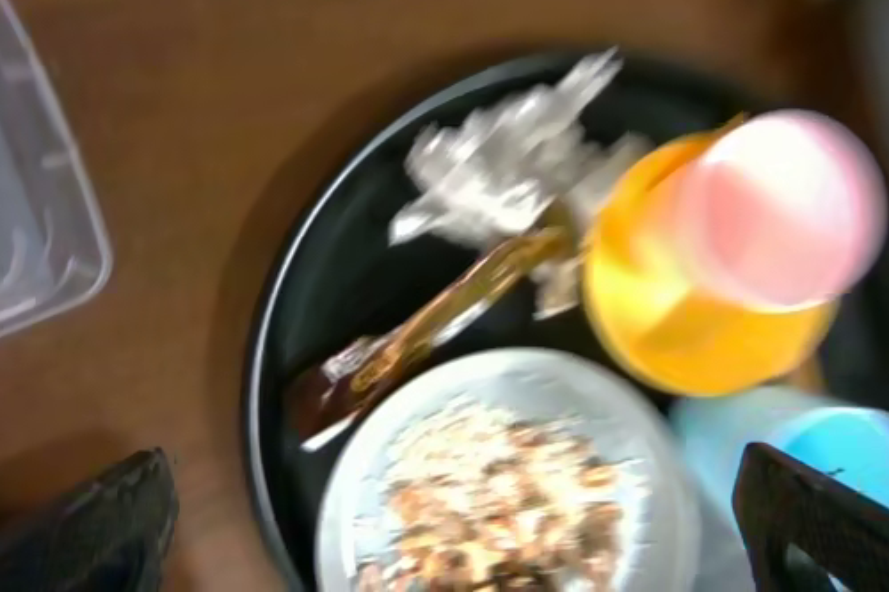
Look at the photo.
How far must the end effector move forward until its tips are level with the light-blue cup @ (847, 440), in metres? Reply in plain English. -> Along where the gripper points, the separation between its tips and the light-blue cup @ (847, 440) is 0.122 metres.
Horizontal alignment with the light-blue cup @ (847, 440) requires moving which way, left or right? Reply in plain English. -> The lateral correction needed for the light-blue cup @ (847, 440) is to the right.
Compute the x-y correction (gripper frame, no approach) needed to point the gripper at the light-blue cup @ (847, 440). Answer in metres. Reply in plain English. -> To line the gripper up with the light-blue cup @ (847, 440) in its own frame, it should move 0.169 metres right and 0.103 metres down.
